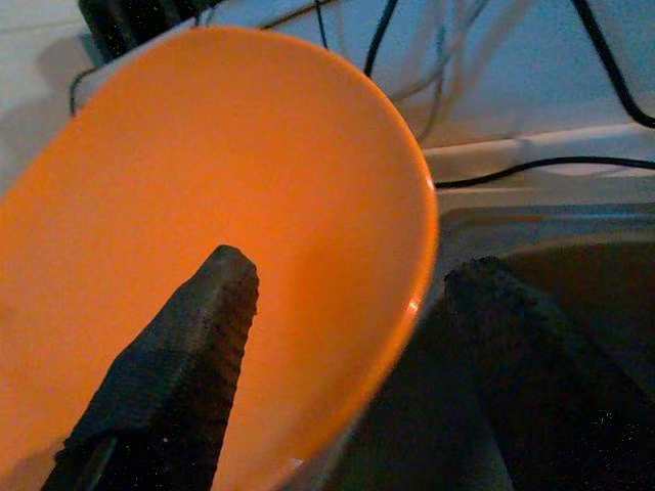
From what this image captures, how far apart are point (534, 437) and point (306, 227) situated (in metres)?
0.105

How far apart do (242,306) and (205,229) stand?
4.31 inches

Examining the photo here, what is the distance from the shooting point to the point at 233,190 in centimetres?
18.8

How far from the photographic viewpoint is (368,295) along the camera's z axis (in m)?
0.122

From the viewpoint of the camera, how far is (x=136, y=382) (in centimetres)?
6.0

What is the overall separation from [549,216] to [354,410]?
0.272 metres

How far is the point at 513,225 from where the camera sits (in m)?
0.317

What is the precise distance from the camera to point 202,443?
0.066 meters

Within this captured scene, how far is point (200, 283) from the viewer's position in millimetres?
80

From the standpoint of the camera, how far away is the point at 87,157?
23.1 centimetres

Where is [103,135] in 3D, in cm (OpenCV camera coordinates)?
(-13.0, -6.0, 23.2)

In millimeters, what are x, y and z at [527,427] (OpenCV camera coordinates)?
(34, 33, 69)

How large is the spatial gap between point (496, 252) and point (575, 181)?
0.327 ft

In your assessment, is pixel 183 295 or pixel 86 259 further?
pixel 86 259

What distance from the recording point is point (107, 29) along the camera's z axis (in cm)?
63.3

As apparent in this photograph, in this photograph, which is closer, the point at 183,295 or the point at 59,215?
the point at 183,295

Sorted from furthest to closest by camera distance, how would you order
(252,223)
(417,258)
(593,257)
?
(593,257) > (252,223) > (417,258)
